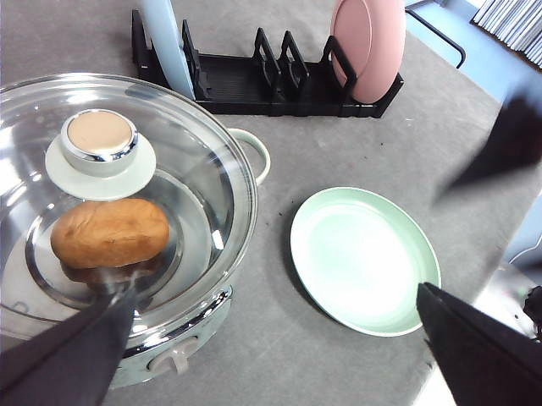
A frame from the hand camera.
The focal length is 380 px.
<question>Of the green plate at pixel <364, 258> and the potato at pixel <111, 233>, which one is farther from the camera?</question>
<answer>The green plate is more distant.</answer>
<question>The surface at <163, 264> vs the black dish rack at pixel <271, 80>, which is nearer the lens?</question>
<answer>That would be the surface at <163, 264>.</answer>
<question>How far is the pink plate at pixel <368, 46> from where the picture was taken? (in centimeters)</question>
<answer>Roughly 55.7 centimeters.</answer>
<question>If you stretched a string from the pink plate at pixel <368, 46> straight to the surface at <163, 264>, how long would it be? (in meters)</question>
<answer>0.413 meters or so.</answer>
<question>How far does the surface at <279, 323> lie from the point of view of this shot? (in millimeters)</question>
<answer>The depth is 424 millimeters.</answer>
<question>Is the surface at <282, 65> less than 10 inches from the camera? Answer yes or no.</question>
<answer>No.</answer>
